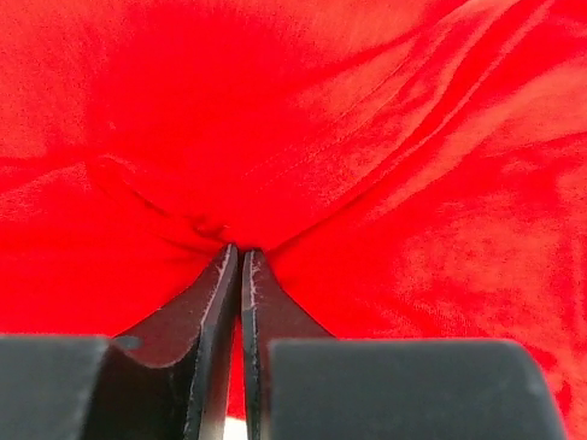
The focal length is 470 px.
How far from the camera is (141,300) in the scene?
0.476 ft

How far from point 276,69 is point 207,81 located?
0.022 meters

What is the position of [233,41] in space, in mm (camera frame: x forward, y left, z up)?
(146, 19, 56)

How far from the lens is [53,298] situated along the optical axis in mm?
142

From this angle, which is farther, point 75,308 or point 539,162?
point 539,162

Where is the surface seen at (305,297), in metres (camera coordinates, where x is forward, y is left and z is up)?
(0.153, -0.004, -0.025)

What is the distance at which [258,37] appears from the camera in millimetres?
146

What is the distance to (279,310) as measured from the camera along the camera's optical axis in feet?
0.309

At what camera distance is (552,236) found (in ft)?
0.536

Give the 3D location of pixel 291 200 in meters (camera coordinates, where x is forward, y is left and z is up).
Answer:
(0.145, 0.001, 0.006)

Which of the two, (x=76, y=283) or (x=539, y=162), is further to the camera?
(x=539, y=162)

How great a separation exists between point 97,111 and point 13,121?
2.6cm

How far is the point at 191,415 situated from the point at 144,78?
11.8 cm

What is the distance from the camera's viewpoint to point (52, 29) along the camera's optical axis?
138 mm

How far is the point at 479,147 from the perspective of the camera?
159mm

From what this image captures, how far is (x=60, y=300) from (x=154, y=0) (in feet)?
0.320

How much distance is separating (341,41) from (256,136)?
0.041m

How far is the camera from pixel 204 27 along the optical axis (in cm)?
14.4

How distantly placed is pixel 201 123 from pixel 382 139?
56mm

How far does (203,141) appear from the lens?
0.145 metres
